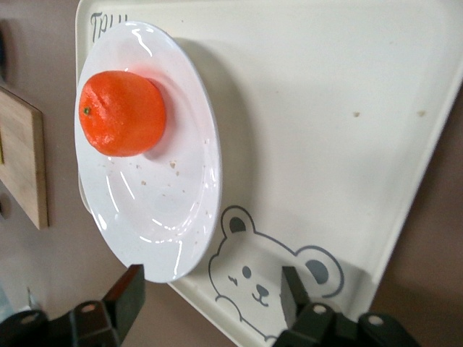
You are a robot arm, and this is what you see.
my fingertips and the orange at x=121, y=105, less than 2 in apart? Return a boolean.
false
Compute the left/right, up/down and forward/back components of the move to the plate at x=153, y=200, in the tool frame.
2.6 in to the left, 0.8 in up, 4.5 in forward
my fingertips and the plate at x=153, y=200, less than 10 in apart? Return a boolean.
true
